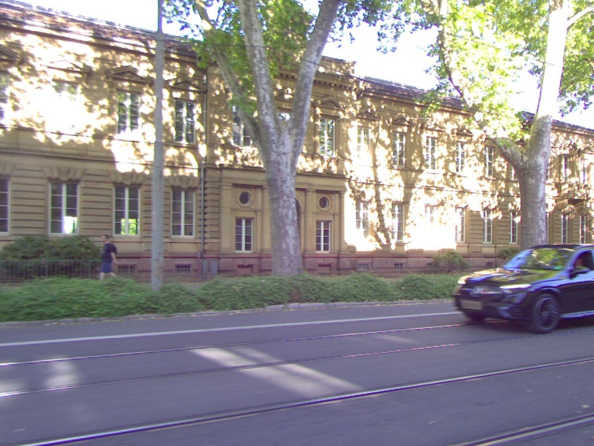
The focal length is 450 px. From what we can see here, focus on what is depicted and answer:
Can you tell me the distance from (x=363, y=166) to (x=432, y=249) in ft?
20.5

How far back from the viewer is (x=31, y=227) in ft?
60.9

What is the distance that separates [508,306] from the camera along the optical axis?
8.71m

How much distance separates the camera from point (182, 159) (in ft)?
72.6

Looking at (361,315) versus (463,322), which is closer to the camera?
(463,322)

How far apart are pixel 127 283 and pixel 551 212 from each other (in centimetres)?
3116

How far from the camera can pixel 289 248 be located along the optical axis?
12.5 metres

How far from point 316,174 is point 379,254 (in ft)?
20.3

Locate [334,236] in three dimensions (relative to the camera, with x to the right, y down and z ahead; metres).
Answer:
(2.10, 0.70, 24.80)

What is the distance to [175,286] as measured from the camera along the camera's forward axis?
1094 centimetres

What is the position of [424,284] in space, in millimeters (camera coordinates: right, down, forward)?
(3926, 1823, 13688)

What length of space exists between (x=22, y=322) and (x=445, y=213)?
24999mm

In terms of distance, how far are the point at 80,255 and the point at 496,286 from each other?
1499cm

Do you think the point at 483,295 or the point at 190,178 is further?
the point at 190,178

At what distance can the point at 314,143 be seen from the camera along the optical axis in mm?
24371

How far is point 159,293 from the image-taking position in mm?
10668

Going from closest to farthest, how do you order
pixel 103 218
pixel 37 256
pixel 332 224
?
pixel 37 256
pixel 103 218
pixel 332 224

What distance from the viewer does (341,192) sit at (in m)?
24.7

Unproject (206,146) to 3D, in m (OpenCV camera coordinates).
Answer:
(-4.26, -3.47, 22.17)

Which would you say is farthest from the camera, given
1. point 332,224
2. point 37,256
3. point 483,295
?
point 332,224

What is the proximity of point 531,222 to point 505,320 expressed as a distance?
9.33 metres

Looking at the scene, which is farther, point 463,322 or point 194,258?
point 194,258

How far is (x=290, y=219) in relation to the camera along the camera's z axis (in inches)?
498
